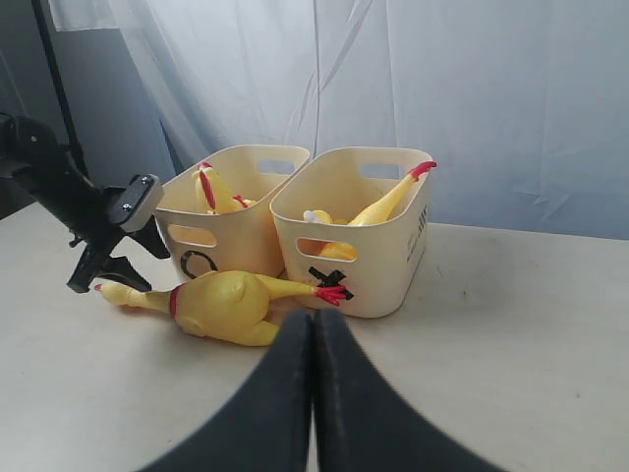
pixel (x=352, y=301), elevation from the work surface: 32 mm
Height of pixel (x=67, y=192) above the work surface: 217 mm
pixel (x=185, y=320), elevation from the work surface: 34 mm
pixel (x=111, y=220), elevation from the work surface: 178 mm
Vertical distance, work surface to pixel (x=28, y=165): 259 mm
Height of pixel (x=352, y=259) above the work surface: 87 mm
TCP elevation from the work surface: 326 mm
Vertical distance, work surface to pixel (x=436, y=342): 0 mm
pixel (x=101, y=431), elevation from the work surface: 0 mm
